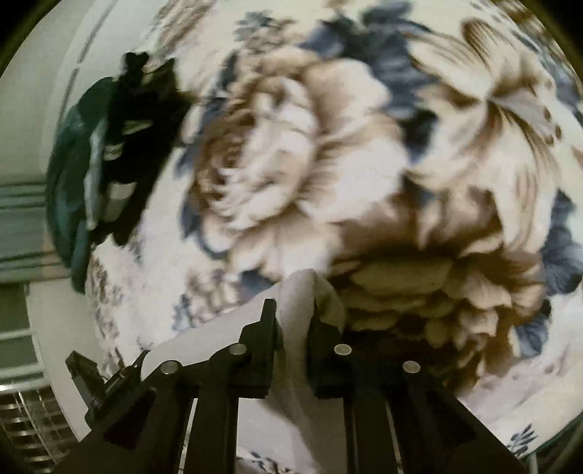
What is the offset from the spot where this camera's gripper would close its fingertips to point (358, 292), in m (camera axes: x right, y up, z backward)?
(0.041, 0.009, 0.000)

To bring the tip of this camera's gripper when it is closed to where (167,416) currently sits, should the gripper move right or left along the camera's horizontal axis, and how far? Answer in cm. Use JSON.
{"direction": "left", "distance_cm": 3.6}

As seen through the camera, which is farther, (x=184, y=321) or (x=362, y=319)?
(x=184, y=321)

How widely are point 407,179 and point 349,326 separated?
3.76 inches

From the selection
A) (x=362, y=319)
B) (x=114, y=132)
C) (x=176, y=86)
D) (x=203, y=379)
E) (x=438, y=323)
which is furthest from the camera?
(x=176, y=86)

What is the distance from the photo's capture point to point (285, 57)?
0.135 meters

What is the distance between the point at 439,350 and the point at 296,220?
0.125 metres

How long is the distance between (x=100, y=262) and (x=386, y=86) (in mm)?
844

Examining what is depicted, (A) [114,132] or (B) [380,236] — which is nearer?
(B) [380,236]

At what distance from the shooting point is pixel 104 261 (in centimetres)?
50.8

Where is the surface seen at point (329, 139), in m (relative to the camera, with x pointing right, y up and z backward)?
(0.025, 0.067, -0.128)

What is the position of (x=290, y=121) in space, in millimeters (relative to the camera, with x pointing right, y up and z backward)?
(0, 89, -141)

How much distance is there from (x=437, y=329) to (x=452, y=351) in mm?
20

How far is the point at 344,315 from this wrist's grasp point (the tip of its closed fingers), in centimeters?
3.4

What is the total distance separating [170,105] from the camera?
0.704 feet

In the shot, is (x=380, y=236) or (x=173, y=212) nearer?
(x=380, y=236)

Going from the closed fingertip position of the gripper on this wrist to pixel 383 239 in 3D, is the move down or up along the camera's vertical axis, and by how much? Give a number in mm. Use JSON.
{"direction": "up", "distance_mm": 41}

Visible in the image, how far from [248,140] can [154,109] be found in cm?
16.4

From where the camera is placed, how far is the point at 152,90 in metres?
0.196

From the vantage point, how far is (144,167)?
24.6cm

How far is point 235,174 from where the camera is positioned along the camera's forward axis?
0.575 ft

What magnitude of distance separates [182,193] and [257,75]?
148mm

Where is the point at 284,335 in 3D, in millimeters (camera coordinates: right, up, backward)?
(-2, -39, -95)

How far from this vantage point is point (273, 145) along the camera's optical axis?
15.1 centimetres

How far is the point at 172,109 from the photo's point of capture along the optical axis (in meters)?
0.218

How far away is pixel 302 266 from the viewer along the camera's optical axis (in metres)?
0.148

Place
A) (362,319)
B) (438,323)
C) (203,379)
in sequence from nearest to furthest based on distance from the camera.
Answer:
1. (203,379)
2. (438,323)
3. (362,319)
